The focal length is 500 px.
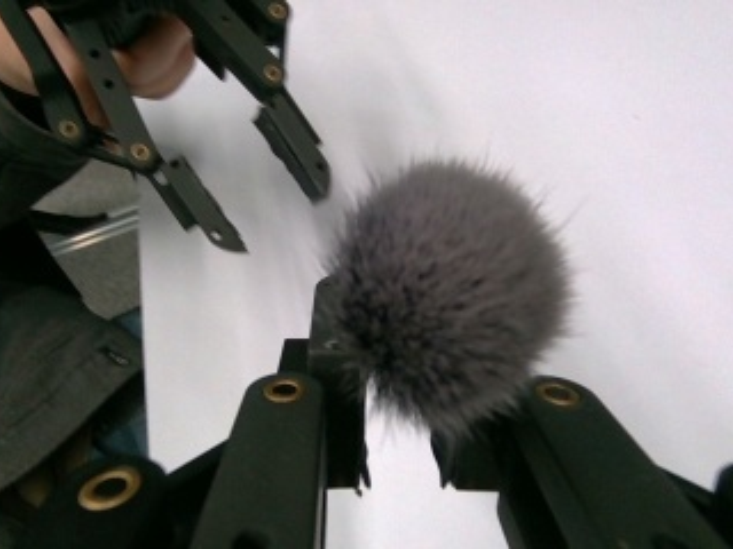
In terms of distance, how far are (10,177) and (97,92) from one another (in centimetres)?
17.6

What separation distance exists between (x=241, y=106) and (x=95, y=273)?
3.248 ft

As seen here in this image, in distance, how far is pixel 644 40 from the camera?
12.32 inches

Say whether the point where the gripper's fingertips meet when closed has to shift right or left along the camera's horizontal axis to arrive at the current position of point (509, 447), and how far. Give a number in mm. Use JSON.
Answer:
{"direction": "right", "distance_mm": 17}

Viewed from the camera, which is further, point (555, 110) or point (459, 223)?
point (555, 110)

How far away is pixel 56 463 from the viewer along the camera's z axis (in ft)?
1.006

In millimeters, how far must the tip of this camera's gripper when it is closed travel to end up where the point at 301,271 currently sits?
166

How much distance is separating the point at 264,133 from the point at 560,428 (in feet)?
0.522

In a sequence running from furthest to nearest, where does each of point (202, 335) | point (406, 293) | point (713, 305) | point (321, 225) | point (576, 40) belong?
point (576, 40)
point (321, 225)
point (202, 335)
point (713, 305)
point (406, 293)

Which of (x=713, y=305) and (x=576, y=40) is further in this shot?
(x=576, y=40)

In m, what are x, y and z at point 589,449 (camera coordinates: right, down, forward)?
(0.027, 0.022, 0.063)

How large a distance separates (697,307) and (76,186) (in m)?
1.508

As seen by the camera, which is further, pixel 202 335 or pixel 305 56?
pixel 305 56

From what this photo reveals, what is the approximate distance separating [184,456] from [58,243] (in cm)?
125.2

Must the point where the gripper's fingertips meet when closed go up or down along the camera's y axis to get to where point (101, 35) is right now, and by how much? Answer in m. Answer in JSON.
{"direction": "up", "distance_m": 0.093}

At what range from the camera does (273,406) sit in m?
0.070

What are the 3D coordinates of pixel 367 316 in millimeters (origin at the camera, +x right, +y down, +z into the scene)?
(0, 6, 71)

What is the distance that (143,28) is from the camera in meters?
0.207

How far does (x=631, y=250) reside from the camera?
24.0 cm

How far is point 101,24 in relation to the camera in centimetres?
17.7

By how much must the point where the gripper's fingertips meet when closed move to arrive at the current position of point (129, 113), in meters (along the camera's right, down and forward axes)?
(-0.086, -0.063, 0.057)

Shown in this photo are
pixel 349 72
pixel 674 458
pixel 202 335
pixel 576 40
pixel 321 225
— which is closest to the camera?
pixel 674 458

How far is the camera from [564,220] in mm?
256

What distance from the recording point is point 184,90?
0.391 meters

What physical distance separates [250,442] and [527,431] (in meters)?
0.037

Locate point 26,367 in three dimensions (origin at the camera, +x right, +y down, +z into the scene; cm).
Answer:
(-23.9, 6.5, 33.5)

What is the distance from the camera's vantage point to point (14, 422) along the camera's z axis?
1.015 feet
